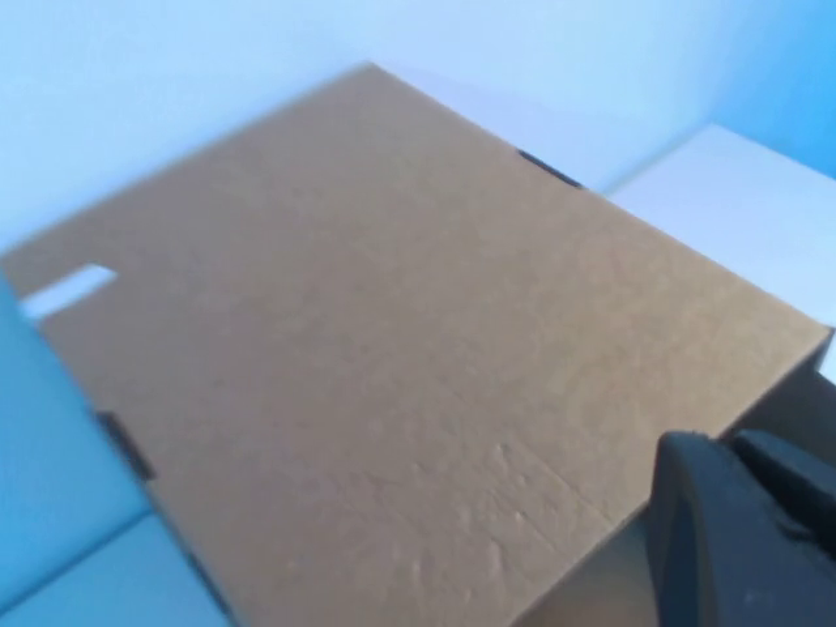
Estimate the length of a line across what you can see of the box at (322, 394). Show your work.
True span ~ 24.3 cm
Opposite edges: (162, 508), (599, 197)
Span in the image = sqrt((599 - 162)**2 + (508 - 197)**2) = 536 px
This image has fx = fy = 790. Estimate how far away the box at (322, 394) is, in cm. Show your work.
Depth = focal length * true span / span in the image = 790 * 24.3 / 536 = 35.8 cm
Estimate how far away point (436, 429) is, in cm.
31.0
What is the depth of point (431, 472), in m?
0.298
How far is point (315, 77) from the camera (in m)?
0.453
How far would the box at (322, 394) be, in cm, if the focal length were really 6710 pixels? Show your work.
Depth = focal length * true span / span in the image = 6710 * 24.3 / 536 = 304.2 cm
